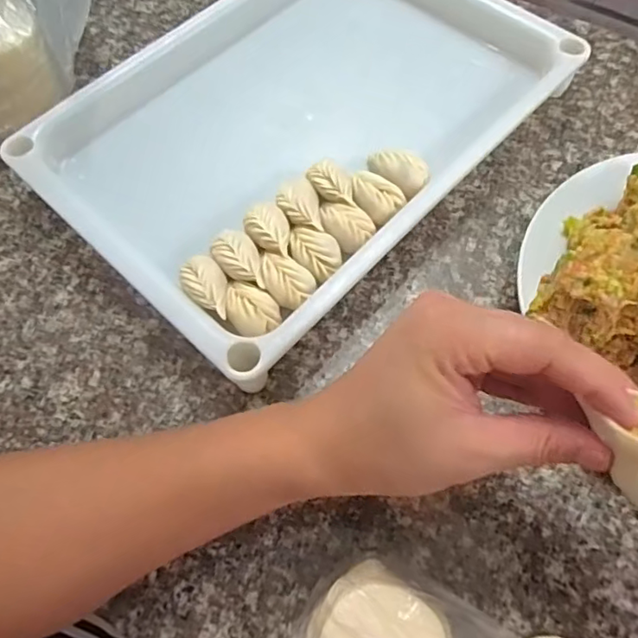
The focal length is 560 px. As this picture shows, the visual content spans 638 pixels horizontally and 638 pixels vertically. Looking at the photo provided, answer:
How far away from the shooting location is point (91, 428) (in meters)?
0.353

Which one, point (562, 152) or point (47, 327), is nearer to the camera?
point (47, 327)

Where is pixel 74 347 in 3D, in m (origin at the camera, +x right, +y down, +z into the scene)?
(-0.164, 0.019, 0.376)

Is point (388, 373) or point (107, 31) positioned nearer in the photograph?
point (388, 373)

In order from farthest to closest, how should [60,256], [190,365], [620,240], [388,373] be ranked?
[60,256] → [190,365] → [620,240] → [388,373]

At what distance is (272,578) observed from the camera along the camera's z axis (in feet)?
1.035

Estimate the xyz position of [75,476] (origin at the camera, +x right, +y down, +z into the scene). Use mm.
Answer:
(-117, 75, 271)

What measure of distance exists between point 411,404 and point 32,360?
0.265 meters

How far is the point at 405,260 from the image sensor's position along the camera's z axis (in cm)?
40.2

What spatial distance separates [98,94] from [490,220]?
30.9 cm

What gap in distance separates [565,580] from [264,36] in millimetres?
447

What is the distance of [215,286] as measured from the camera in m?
0.338

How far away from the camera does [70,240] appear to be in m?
0.410

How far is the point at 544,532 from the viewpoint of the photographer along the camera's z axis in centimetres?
32.4

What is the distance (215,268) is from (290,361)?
0.258ft

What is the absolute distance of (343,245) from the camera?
362 mm

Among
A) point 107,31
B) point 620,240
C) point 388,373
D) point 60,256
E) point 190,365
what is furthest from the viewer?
point 107,31

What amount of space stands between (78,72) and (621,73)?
0.474m

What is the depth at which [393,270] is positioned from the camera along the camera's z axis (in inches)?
15.71

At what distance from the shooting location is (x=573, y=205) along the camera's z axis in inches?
15.26

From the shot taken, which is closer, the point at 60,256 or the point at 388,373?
the point at 388,373

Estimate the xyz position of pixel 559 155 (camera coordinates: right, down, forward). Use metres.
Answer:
(0.191, -0.130, 0.440)

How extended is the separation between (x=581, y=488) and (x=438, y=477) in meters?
0.140
